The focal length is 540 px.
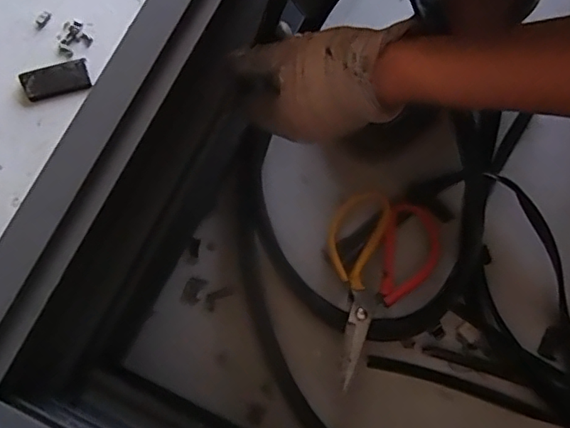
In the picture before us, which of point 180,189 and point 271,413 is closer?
point 180,189

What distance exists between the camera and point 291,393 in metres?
0.503

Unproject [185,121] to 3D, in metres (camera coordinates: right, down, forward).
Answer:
(-0.070, -0.065, 0.378)

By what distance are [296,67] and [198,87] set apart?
0.077m

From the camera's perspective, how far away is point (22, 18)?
0.580m

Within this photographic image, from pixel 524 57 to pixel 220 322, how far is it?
343mm

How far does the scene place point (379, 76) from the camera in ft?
1.037

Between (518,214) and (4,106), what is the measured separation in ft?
1.718

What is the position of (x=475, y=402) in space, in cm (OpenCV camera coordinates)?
(17.4, 17.2, 49.2)

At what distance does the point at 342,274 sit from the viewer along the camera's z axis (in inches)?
19.51

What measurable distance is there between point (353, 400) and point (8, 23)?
1.718ft

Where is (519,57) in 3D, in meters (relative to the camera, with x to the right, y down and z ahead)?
(0.131, -0.087, 0.301)

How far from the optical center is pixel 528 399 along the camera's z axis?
19.33 inches

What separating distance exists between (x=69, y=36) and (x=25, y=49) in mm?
48

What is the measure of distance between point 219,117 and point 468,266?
27.2 centimetres

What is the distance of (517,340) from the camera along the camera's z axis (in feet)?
1.658

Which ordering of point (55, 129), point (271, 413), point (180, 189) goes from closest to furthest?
1. point (180, 189)
2. point (271, 413)
3. point (55, 129)

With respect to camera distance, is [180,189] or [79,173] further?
[180,189]

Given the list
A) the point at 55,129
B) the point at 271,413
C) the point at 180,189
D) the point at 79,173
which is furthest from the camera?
the point at 55,129

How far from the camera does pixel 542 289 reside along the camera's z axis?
0.510m

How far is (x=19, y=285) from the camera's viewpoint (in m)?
0.285

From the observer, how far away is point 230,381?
0.500 metres

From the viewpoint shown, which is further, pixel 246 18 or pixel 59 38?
pixel 59 38
